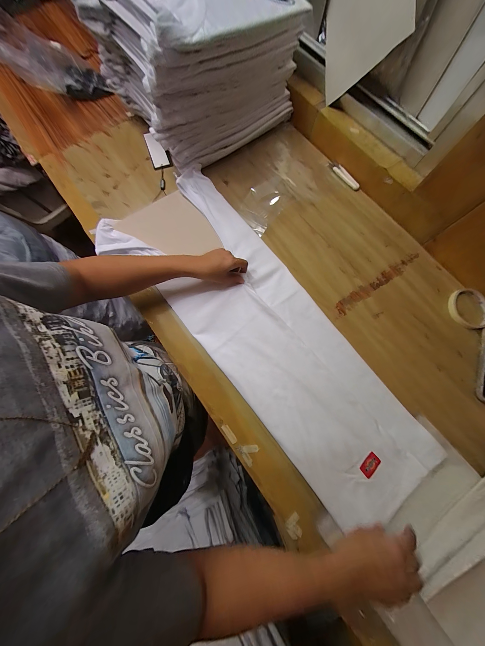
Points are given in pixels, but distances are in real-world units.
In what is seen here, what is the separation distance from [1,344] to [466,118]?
72.7 centimetres

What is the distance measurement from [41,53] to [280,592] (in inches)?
48.50

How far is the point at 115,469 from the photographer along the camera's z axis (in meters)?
0.19

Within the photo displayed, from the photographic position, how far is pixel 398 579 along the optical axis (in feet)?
0.82

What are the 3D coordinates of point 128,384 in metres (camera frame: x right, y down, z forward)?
(-0.130, 0.070, 0.239)

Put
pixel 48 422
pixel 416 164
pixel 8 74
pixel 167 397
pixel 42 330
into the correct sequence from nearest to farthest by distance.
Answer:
pixel 48 422 < pixel 42 330 < pixel 167 397 < pixel 416 164 < pixel 8 74

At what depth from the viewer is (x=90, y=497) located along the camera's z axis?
0.540 feet

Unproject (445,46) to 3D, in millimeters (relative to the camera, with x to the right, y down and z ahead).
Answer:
(338, -460, 347)

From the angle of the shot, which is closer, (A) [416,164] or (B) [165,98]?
(B) [165,98]

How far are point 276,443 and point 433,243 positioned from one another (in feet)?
1.85

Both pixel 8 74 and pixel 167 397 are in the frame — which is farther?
pixel 8 74

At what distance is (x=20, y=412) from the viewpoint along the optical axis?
0.15 meters

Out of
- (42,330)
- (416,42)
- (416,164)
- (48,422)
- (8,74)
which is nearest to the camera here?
(48,422)

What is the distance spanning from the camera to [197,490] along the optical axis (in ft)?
1.93

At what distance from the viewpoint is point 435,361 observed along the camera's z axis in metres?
0.43

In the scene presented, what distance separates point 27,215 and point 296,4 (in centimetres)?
130.1

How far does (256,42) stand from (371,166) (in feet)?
1.09

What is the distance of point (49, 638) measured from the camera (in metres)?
0.12

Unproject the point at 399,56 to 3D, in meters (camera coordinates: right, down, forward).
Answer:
(0.294, -0.500, 0.390)

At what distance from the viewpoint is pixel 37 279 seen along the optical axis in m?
0.26

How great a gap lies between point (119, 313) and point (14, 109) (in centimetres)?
70.4

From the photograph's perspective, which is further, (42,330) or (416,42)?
(416,42)

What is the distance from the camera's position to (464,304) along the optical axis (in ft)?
1.48
